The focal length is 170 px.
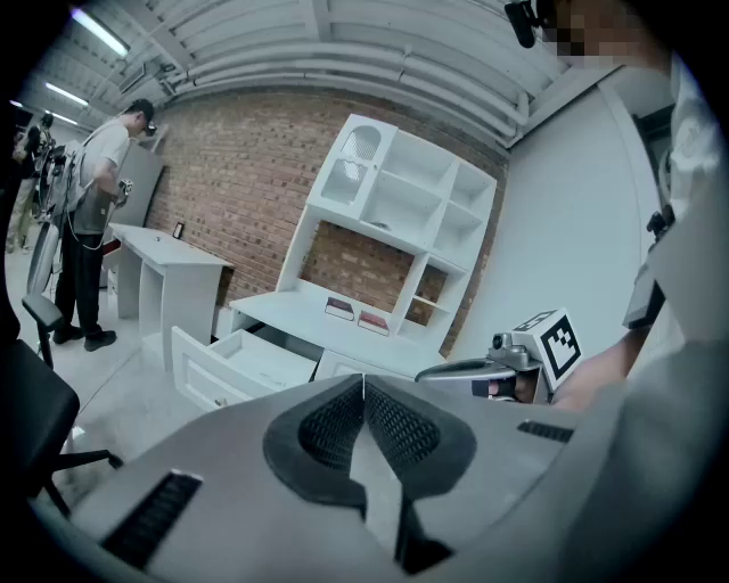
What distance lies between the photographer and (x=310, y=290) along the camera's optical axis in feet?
3.68

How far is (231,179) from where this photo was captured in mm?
1081

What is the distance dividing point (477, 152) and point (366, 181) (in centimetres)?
122.3

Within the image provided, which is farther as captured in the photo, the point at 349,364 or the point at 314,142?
the point at 314,142

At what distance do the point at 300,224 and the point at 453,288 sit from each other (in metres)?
0.96

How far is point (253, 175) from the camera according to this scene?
1.09m

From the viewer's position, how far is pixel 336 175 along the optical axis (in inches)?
32.30

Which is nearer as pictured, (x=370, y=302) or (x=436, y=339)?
(x=436, y=339)

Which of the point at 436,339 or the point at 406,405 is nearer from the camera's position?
the point at 406,405

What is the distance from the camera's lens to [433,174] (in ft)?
3.45

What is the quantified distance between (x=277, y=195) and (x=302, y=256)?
55.9 centimetres

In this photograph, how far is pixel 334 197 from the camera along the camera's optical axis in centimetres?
83.4

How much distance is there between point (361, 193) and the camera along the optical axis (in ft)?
2.71

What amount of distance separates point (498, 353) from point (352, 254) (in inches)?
42.25

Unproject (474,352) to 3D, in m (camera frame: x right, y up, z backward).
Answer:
(0.793, -0.441, -1.069)

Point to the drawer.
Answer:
(234, 362)

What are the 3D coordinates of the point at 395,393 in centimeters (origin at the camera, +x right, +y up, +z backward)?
(1.8, -5.6, -8.4)

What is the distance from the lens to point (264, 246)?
1157 mm
